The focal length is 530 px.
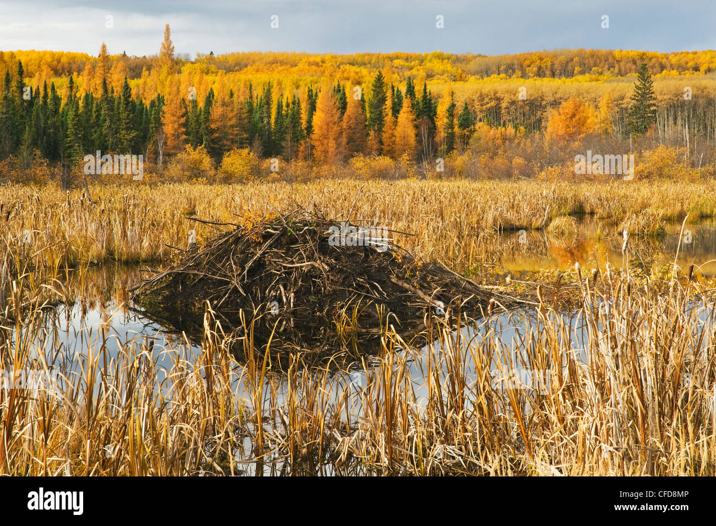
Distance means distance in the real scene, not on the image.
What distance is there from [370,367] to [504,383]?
1.15 metres

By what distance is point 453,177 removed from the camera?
140 feet

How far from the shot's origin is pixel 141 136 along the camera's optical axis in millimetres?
48375

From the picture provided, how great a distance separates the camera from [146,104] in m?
73.3

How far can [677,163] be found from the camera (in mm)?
35781

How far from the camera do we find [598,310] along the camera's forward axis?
7.38ft

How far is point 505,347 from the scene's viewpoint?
252cm

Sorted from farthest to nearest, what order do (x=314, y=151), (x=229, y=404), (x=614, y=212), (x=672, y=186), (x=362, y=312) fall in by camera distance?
(x=314, y=151), (x=672, y=186), (x=614, y=212), (x=362, y=312), (x=229, y=404)

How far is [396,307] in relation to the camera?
16.6 feet

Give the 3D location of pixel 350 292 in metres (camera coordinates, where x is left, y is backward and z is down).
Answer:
(0.07, -5.16, 0.29)

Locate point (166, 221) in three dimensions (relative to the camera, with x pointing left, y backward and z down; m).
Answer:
(3.36, -9.22, -0.73)

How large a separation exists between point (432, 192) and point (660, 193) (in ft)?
27.5

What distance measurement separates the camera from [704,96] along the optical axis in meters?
71.2

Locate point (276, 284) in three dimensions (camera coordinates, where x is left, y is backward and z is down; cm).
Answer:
(81, -525, 21)

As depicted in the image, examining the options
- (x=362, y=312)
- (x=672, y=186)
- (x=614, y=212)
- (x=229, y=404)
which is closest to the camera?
(x=229, y=404)

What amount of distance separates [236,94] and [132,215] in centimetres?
7534

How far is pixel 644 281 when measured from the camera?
2.88 metres

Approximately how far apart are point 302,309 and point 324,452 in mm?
2697

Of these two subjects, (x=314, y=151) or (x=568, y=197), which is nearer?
(x=568, y=197)

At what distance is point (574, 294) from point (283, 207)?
18.9 feet

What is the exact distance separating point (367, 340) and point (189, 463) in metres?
2.30

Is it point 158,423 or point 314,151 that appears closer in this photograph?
point 158,423

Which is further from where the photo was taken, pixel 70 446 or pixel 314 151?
pixel 314 151
